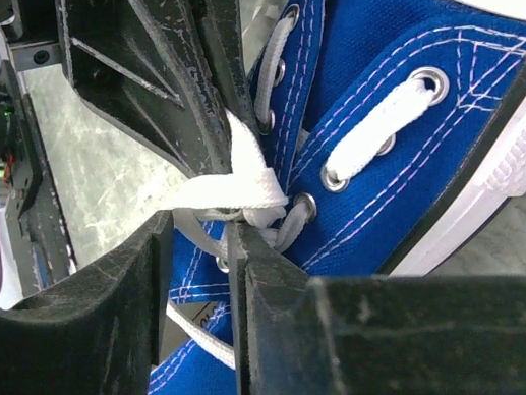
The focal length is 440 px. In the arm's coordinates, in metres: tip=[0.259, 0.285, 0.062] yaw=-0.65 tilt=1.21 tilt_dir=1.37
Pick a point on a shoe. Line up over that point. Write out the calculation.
Shoe: pixel (429, 66)
Where the gripper would land: (200, 221)
Gap right in the picture ~ 0.074 m
Gap up in the picture ~ 0.036 m
Picture right, in the arm's axes = (cos(yaw), sin(yaw)) = (cos(-0.65), sin(-0.65)) = (0.796, -0.605)
Picture up, in the arm's axes = (-sin(yaw), cos(yaw)) = (0.605, 0.796)
Move = gap right * picture right + gap up * picture up = 0.074 * (0.796, -0.605) + 0.036 * (0.605, 0.796) = (0.081, -0.016) m
Goal = tip + move = (0.259, 0.285) + (0.081, -0.016) = (0.340, 0.269) m
Length of the move = sqrt(0.081**2 + (-0.016)**2) = 0.083 m
Lined up before moving (within 0.02 m)? 0.083 >= 0.02, so no
